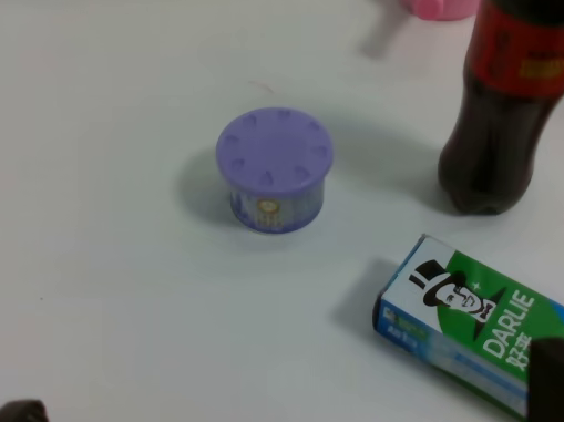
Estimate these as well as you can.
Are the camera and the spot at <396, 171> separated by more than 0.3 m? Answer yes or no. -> Yes
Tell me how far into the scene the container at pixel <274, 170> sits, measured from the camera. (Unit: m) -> Around 0.428 m.
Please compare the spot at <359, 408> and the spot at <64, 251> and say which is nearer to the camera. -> the spot at <359, 408>
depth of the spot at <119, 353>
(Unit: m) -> 0.408 m.
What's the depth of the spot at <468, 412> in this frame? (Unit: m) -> I'd estimate 0.382 m.
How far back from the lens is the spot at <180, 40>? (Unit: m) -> It's 0.598 m away.
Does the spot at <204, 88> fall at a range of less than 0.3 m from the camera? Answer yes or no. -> No
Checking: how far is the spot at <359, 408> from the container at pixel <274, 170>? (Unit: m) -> Just about 0.154 m.
